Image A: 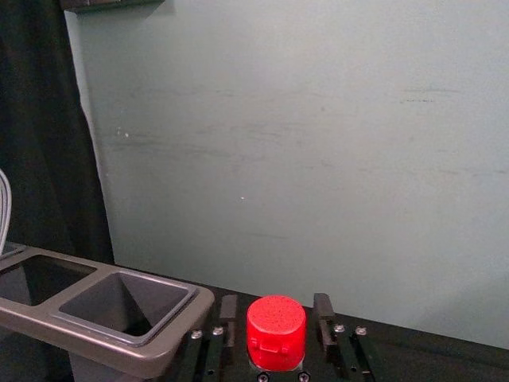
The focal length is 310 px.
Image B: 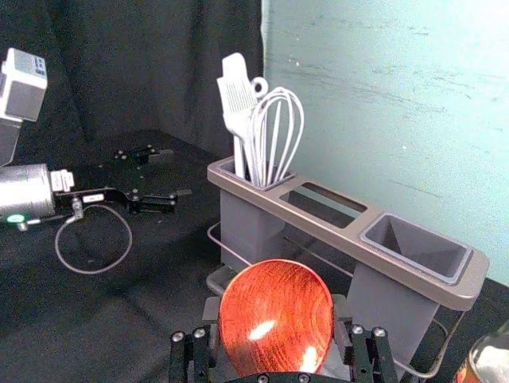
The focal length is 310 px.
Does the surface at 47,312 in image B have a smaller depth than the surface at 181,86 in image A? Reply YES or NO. YES
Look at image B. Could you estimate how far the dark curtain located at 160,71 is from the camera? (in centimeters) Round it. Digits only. 75
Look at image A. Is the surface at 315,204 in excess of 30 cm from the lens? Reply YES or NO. YES
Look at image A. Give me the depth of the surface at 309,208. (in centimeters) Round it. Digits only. 70
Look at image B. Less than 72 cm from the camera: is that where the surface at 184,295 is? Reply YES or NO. YES
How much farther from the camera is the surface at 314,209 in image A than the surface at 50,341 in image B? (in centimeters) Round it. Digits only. 38
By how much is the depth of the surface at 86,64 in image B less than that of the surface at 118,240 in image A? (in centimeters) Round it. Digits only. 27
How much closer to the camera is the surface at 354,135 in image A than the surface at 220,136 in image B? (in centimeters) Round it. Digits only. 35
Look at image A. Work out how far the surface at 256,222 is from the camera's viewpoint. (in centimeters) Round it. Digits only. 75
